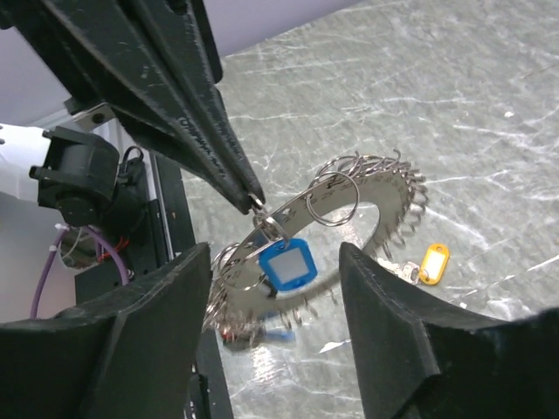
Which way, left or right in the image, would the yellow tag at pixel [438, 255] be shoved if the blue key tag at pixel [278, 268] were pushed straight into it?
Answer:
Right.
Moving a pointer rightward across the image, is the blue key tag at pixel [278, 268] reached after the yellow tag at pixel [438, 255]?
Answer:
No.
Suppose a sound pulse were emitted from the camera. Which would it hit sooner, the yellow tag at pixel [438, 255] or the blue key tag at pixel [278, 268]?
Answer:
The blue key tag.
